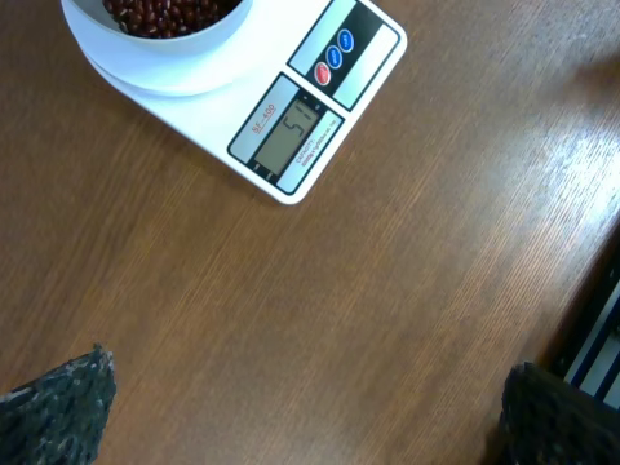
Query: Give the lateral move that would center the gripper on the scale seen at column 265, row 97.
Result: From here, 0.035 m to the left.
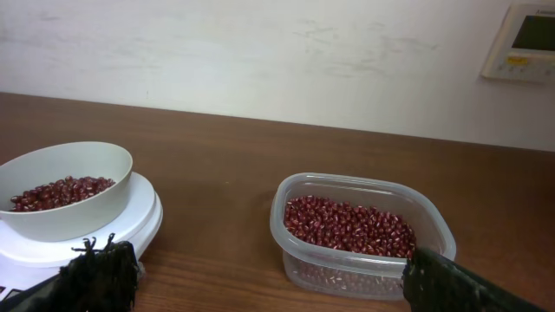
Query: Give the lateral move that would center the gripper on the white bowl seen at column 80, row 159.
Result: From here, 0.222 m to the left.
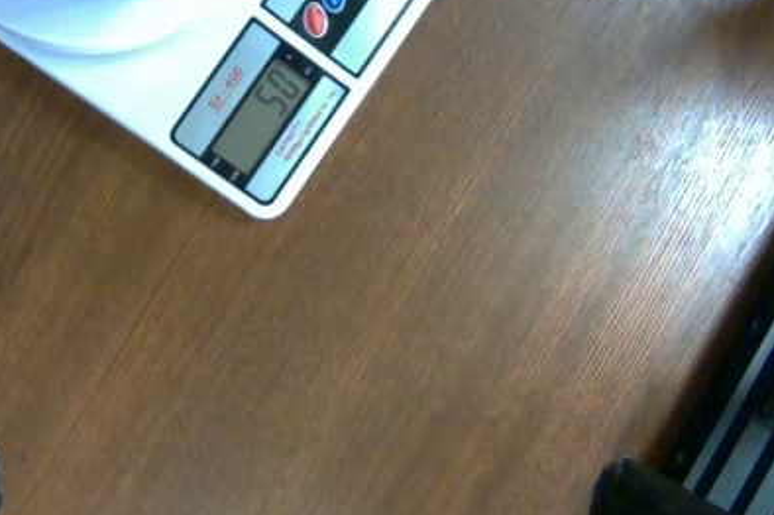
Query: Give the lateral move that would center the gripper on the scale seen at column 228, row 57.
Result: From here, 0.035 m to the left.
